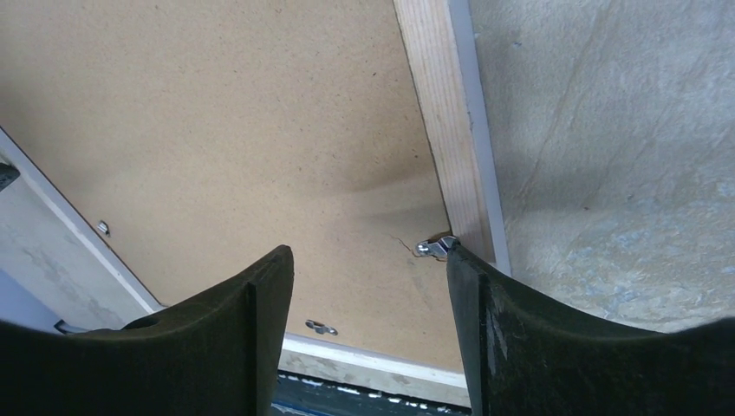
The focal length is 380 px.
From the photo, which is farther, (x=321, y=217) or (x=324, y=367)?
(x=324, y=367)

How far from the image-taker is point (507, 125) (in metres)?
0.130

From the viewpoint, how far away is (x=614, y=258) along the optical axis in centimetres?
14.6

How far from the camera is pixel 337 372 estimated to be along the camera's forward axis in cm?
32.0

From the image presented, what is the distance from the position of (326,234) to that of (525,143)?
0.100 metres

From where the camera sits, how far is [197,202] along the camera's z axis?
0.217 m

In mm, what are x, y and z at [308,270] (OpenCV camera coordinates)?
(-37, 32, 212)

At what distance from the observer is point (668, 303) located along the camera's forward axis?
0.149 meters

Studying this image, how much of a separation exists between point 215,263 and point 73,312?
484 millimetres

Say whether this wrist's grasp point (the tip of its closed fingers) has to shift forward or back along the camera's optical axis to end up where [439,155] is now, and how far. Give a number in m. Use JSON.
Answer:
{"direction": "back", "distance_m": 0.022}

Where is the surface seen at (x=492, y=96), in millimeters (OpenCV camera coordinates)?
(40, -40, 126)

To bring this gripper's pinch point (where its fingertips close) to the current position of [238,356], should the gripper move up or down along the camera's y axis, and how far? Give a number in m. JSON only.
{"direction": "down", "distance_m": 0.018}

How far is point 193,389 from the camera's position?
0.219ft

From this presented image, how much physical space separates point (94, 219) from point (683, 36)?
1.195 feet

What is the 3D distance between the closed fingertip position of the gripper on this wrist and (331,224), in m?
0.036

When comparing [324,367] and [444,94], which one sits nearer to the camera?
[444,94]

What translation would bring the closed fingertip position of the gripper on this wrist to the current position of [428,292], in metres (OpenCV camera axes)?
(0.027, 0.022, 0.031)

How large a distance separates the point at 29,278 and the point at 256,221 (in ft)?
1.856

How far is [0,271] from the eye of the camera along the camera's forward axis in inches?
23.14

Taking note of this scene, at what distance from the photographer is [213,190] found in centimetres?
20.2

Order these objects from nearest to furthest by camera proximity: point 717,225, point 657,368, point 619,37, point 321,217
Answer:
point 657,368 < point 619,37 < point 717,225 < point 321,217

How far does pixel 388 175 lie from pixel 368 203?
1.9cm

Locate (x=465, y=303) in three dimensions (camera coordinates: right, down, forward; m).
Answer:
(0.029, 0.029, 0.121)

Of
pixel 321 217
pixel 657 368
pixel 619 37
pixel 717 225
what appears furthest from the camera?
pixel 321 217

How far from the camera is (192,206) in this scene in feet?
0.732

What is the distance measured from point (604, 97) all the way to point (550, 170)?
0.030 meters
